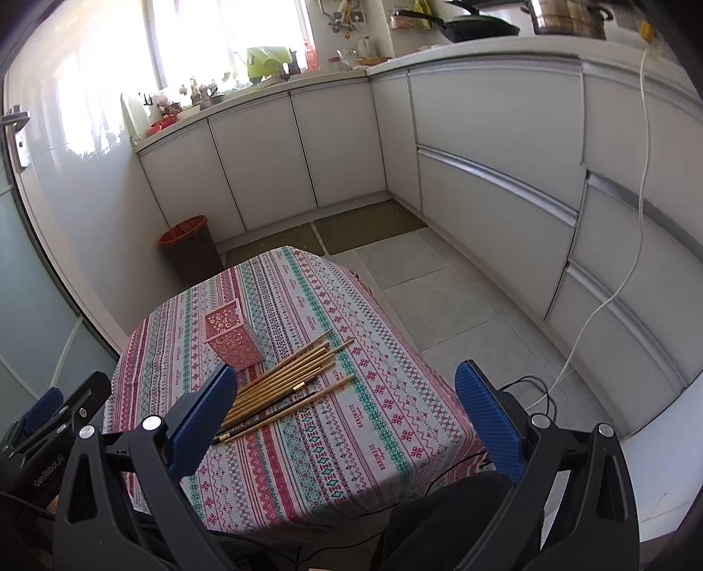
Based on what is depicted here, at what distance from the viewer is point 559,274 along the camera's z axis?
0.50 m

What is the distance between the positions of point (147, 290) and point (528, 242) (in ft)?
4.24

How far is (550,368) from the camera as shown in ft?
1.87

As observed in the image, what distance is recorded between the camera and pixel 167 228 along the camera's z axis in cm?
116.0

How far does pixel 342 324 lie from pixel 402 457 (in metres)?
0.27

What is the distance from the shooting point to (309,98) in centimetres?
102.6

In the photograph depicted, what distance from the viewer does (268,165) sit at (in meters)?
1.18

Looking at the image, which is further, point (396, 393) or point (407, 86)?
point (407, 86)

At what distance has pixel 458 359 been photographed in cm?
67.8

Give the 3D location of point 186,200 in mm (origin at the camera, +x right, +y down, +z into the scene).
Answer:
(-800, -450, 1136)

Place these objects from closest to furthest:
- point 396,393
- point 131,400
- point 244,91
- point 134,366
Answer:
point 396,393
point 131,400
point 134,366
point 244,91

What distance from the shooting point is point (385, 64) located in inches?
31.65

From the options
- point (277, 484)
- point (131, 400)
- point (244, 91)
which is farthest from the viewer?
point (244, 91)

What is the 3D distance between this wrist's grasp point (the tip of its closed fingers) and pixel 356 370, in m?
0.30

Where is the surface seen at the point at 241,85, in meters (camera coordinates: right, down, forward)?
(-0.681, -1.330, 1.288)

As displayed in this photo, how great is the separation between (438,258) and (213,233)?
1.11 m

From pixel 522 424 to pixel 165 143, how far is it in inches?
57.18

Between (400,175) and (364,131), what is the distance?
0.981 feet

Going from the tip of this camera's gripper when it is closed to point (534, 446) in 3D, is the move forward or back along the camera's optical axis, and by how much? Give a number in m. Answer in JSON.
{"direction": "back", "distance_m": 0.074}

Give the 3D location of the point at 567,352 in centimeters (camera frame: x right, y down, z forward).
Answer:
(60.0, 16.8, 54.2)

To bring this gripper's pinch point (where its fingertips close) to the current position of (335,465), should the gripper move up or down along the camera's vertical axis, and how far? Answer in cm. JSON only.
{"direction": "down", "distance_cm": 19.5}

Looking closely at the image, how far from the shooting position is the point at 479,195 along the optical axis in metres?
0.72

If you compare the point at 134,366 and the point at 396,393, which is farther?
the point at 134,366

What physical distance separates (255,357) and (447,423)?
13.14 inches

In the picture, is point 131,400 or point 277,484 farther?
point 131,400

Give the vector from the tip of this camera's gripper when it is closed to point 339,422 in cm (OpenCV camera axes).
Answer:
(-1.2, 15.1, 22.7)

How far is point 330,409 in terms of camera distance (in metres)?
0.38
